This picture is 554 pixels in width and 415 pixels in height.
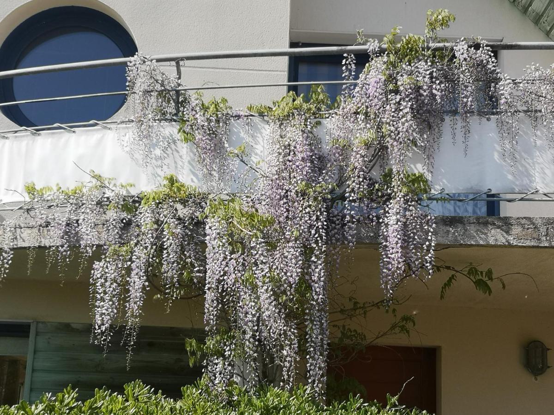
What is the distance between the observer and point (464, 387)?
6309 mm

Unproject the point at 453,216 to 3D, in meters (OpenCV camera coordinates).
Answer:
(1.29, 0.06, 4.51)

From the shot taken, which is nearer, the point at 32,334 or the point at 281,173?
the point at 281,173

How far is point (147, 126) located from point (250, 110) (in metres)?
0.83

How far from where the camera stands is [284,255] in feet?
14.5

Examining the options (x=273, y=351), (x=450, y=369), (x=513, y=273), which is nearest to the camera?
(x=273, y=351)

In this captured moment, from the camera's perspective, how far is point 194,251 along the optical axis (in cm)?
473

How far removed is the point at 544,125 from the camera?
15.0 ft

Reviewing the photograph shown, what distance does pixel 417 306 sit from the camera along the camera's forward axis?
6.40m

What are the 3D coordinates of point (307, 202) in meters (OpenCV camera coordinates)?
(0.22, -0.03, 4.47)

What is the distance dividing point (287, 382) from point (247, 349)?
0.46 m

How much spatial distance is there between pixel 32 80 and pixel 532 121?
520cm

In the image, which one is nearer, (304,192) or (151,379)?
(304,192)

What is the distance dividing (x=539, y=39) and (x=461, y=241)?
3554 mm

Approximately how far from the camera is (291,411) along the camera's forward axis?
398cm

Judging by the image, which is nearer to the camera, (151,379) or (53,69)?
(53,69)

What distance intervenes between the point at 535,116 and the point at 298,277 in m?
2.10

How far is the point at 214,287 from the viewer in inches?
177

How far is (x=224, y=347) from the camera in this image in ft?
15.2

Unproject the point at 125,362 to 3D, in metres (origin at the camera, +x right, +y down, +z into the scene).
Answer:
(-1.52, 1.56, 6.21)

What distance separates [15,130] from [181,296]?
6.55 feet

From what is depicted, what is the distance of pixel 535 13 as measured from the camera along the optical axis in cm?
665

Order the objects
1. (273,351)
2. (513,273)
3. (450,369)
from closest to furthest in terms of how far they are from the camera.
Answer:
(273,351) < (513,273) < (450,369)
